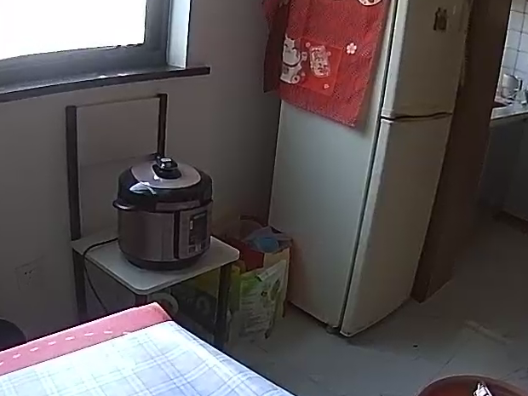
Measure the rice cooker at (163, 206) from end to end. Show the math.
Real span: about 31.7 cm
Opposite edges: (163, 157), (163, 269)
Span in pixels = 269 - 157 = 112 px
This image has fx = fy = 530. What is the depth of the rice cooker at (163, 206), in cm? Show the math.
Depth = focal length * real span / span in pixels = 530 * 31.7 / 112 = 150.0 cm
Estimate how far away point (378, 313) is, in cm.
208.0
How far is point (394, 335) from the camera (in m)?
2.07
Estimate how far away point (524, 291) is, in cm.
250.5
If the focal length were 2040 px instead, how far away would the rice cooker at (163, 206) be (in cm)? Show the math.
Depth = focal length * real span / span in pixels = 2040 * 31.7 / 112 = 577.4 cm
